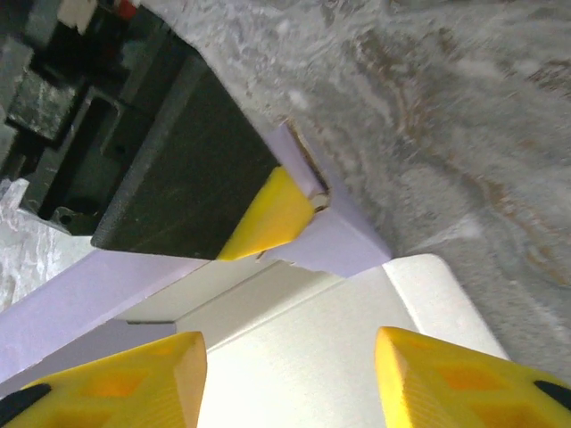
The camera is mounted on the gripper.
Is pixel (64, 142) nearer to the point the photo was taken from than pixel (241, 278)? (Y/N) Y
Is pixel (150, 86) nearer to the point the photo was taken from than pixel (304, 242)? (Y/N) Y
Is pixel (162, 341) nearer to the point the photo was taken from than pixel (500, 243)? (Y/N) Y
is pixel (397, 369) closer than 10 centimeters to the camera
(Y/N) Y
Give me the direct distance from pixel (397, 369) to pixel (162, 341). 5.5 centimeters
